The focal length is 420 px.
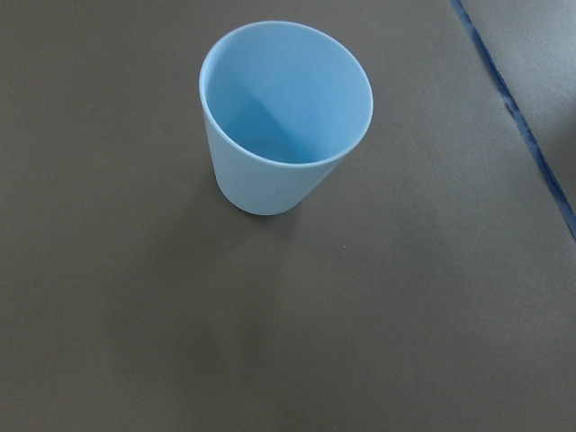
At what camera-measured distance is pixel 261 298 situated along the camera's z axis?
0.753 ft

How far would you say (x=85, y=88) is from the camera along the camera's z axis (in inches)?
10.06

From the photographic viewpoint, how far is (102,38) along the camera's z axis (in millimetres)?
271

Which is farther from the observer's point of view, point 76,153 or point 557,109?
point 557,109

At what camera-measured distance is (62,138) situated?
0.24m

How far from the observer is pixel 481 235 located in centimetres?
27.3

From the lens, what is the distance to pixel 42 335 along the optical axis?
0.20 m

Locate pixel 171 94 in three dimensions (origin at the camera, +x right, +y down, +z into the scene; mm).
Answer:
(-74, -79, 266)

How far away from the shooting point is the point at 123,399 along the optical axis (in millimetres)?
199

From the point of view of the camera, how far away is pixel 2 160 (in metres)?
0.23

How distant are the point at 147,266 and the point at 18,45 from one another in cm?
16.5

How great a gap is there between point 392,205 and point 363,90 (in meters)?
0.10

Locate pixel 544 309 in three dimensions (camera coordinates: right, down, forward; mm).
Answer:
(161, 57, 262)

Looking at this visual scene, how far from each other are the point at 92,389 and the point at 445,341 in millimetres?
189

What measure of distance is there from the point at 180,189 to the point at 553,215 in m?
0.25

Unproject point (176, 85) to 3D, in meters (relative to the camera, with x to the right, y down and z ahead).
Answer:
(-0.072, -0.085, 0.269)

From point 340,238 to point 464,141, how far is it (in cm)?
12.6

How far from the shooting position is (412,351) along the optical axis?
235mm

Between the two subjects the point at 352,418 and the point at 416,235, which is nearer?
the point at 352,418

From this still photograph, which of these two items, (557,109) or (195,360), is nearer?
(195,360)

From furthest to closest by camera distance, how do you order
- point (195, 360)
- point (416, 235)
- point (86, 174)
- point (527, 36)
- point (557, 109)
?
point (527, 36) → point (557, 109) → point (416, 235) → point (86, 174) → point (195, 360)

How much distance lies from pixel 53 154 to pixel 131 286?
0.09 metres

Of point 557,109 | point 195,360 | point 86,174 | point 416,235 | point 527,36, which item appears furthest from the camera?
point 527,36
